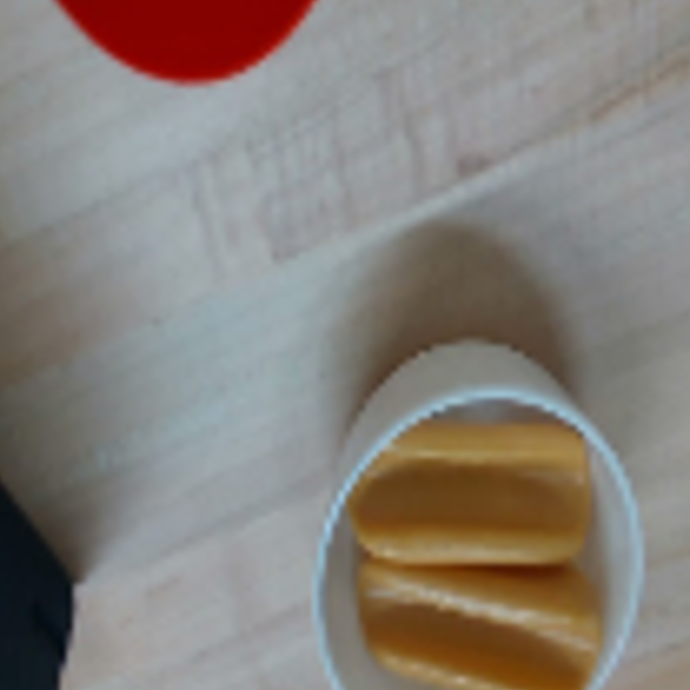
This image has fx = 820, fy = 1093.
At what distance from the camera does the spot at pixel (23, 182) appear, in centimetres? 25.4 centimetres
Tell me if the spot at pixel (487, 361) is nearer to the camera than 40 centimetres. Yes
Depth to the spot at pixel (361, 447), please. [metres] 0.256 metres
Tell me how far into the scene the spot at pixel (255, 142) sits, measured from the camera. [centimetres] 25.5 centimetres
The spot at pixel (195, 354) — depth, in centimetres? 27.7 centimetres
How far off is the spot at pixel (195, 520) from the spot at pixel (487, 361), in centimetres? 11.4 centimetres
